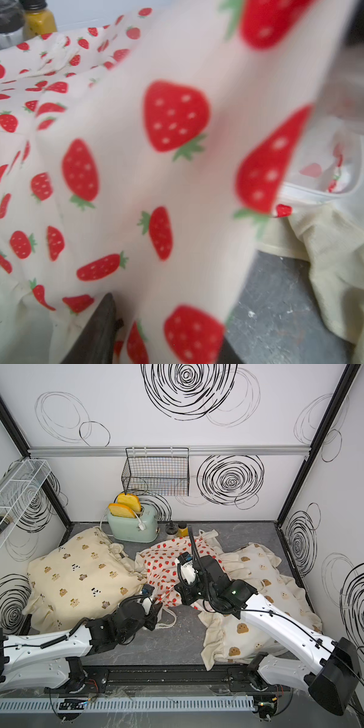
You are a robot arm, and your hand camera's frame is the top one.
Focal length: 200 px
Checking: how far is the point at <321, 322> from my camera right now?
220 millimetres

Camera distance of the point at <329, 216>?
233 millimetres

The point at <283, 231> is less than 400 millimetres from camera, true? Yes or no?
yes

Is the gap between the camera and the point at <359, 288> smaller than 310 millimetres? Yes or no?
yes

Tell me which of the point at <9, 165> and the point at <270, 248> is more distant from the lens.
the point at <270, 248>

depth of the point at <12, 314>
141 millimetres

